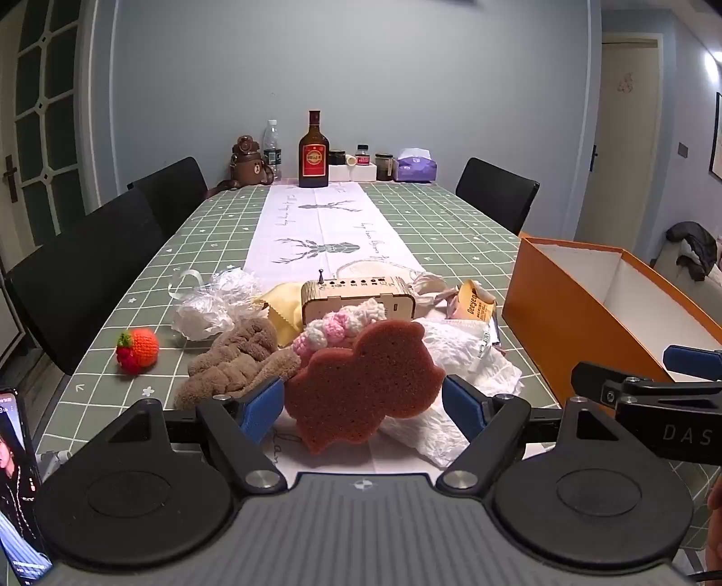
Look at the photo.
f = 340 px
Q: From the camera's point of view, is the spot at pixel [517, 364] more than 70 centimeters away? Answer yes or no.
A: No
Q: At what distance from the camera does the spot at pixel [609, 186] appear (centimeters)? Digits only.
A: 208.9
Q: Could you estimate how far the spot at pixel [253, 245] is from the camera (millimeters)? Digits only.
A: 594
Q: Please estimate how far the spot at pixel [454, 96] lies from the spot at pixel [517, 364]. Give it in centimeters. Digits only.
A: 113.3
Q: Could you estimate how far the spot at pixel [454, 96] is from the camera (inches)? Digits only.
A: 42.3
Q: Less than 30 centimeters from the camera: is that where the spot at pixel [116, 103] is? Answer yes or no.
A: No
